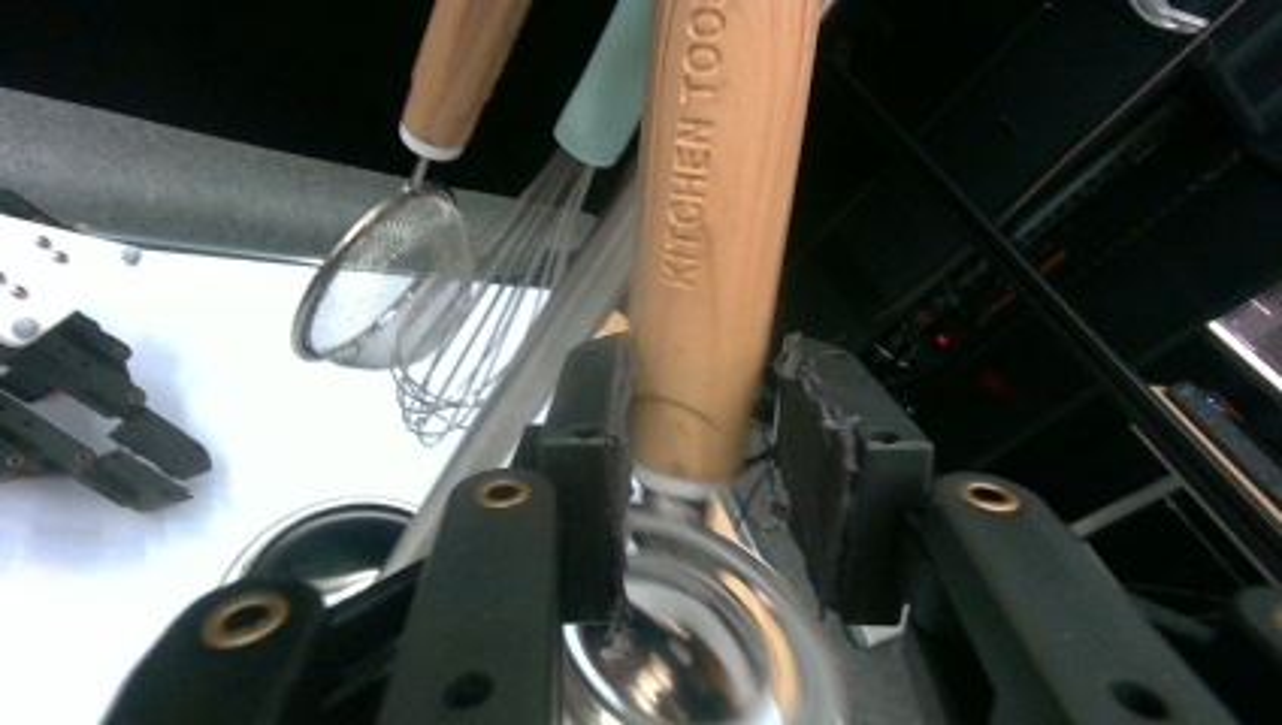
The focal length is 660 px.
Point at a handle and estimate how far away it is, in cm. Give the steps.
Location: (712, 228)
Edges: (639, 224), (783, 244)
Apparent span = √((783 − 639)² + (244 − 224)²) = 145 px
Physical span ≈ 2.1 cm
Distance = focal length × physical span / apparent span = 660 × 2.1 / 145 = 9.6 cm
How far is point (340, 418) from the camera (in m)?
0.419
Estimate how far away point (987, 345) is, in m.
1.849
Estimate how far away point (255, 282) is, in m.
0.449
